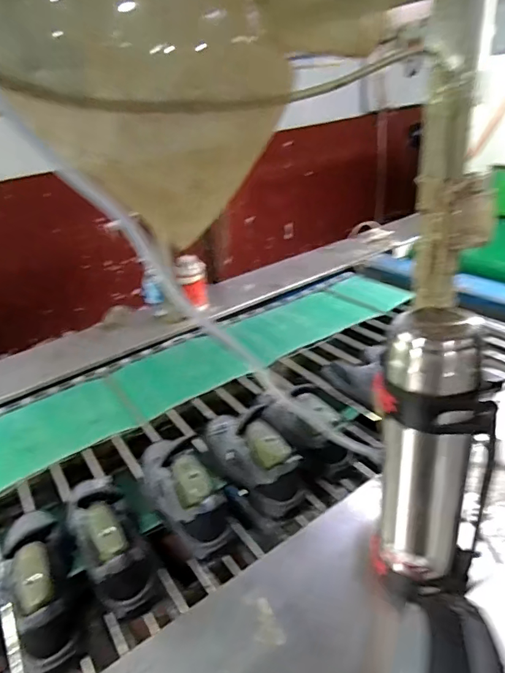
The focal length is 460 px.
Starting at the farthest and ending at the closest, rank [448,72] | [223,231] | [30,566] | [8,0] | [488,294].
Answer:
[223,231], [488,294], [30,566], [448,72], [8,0]

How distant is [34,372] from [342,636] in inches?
41.98

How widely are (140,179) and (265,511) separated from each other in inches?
25.68

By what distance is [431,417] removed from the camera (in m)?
0.51

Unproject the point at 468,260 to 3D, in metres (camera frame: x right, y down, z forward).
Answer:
(0.966, -0.340, 2.067)

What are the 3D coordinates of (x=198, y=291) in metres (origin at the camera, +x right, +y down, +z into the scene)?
(-0.169, -0.141, 1.443)

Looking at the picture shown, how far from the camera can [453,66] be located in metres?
0.51

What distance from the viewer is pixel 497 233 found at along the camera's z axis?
2.02 m

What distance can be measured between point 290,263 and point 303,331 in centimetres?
51.4

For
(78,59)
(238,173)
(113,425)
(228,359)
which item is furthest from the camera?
(228,359)

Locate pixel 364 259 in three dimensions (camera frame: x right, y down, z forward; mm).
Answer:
(440, -304, 1819)

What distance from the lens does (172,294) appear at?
143.0 cm

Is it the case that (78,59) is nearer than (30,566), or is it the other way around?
(78,59)

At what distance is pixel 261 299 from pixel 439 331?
3.560ft

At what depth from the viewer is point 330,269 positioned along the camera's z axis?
1.77 m

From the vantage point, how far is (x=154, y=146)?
13.40 inches

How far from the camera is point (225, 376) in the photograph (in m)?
1.20

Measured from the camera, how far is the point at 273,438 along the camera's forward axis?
79.2cm

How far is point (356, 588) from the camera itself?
2.176 feet

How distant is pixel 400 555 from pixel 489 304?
3.432 ft

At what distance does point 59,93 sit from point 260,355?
1037 mm

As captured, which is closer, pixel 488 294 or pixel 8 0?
pixel 8 0

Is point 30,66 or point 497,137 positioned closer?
point 30,66
